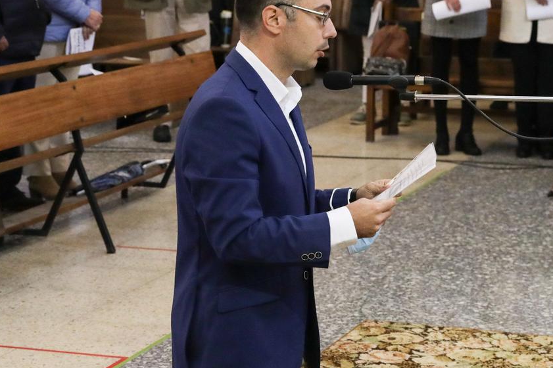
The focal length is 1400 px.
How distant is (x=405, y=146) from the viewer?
27.5 ft

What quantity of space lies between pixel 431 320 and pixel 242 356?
1.92 meters

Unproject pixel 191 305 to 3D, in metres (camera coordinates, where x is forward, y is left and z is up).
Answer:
(3.11, 0.19, -0.27)

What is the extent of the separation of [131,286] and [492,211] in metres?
2.04

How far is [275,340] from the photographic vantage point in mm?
3101

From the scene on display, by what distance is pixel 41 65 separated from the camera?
5850 millimetres

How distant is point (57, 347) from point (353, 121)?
509cm

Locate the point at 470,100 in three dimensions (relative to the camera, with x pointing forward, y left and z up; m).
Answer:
(3.27, -0.45, 0.19)

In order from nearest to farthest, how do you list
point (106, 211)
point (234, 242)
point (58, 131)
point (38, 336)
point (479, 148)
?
point (234, 242), point (38, 336), point (58, 131), point (106, 211), point (479, 148)

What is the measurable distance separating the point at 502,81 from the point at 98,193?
2984 millimetres

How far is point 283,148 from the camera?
3120 mm

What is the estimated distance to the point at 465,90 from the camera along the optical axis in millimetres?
8152

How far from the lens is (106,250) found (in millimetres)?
5876

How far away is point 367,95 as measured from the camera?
8.47 meters

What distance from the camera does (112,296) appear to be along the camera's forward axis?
5.15 metres

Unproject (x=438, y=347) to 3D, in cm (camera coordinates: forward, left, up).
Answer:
(454, -52, -53)

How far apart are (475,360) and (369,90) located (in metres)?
4.33

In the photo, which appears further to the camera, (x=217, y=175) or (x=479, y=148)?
(x=479, y=148)

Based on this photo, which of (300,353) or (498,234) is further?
(498,234)

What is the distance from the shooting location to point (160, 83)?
6.39 m

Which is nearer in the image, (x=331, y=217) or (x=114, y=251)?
(x=331, y=217)

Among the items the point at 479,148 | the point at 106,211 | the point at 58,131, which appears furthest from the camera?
the point at 479,148

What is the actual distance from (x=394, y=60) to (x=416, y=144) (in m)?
0.56
